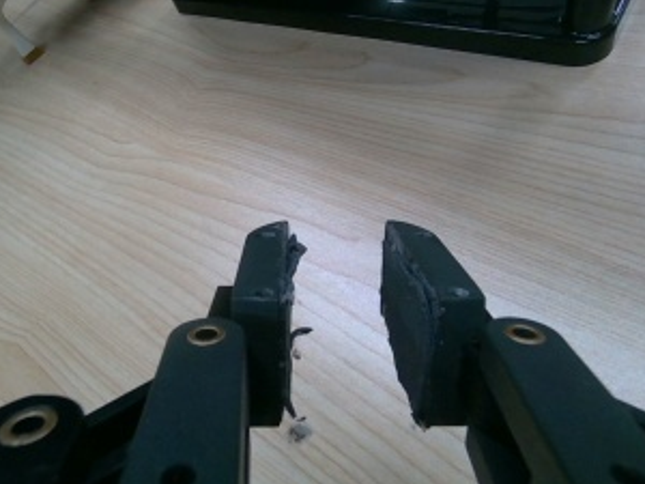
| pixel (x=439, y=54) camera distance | 0.228m |
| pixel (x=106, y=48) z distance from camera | 0.326m |
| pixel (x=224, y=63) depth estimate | 0.276m |
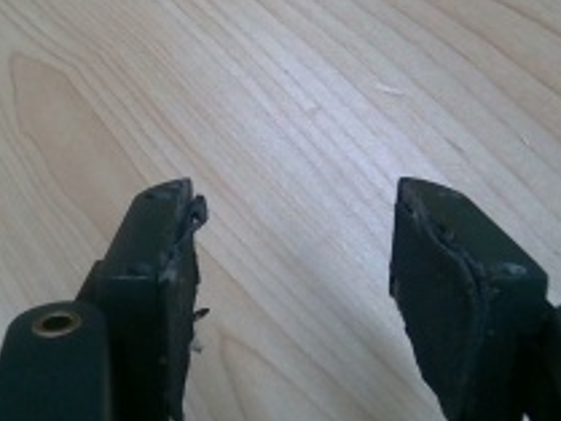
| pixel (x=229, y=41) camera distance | 0.188m |
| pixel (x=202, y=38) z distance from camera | 0.190m |
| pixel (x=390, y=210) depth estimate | 0.157m |
